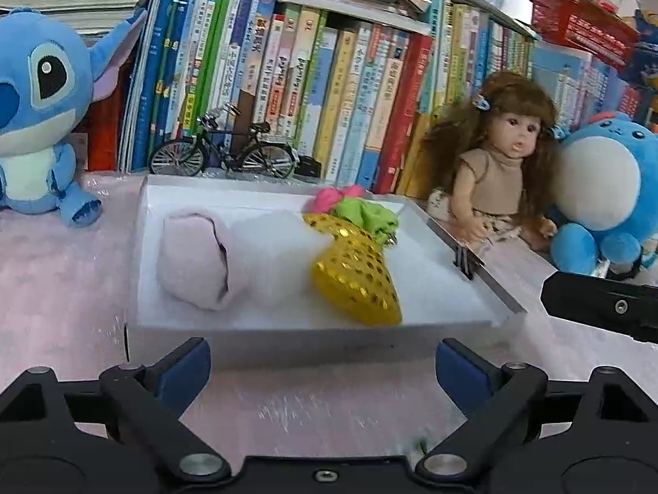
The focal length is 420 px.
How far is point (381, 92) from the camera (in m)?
0.534
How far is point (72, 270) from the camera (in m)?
0.278
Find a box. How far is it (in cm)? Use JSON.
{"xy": [441, 305], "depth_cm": 35.5}
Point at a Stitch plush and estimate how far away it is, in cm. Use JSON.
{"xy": [25, 80], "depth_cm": 24.0}
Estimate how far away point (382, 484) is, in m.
0.054
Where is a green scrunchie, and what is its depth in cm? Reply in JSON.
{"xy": [348, 209], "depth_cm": 38.1}
